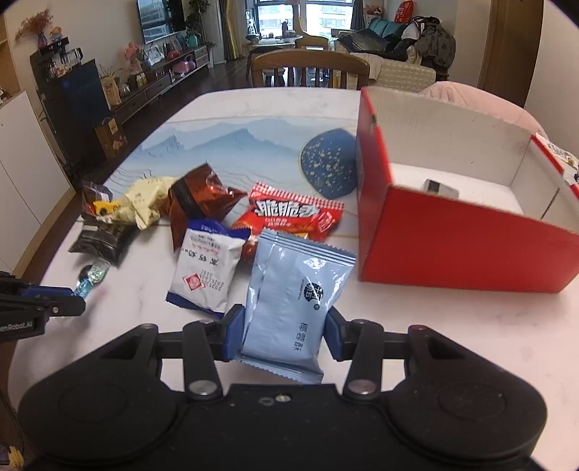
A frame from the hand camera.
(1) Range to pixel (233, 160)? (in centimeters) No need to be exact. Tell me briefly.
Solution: From where the picture was taken, pixel (233, 160) is about 37cm away.
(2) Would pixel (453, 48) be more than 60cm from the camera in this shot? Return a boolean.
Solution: True
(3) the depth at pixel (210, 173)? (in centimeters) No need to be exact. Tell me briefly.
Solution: Pixel (210, 173) appears at a camera distance of 27cm.
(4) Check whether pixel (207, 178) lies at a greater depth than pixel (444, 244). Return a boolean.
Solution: True
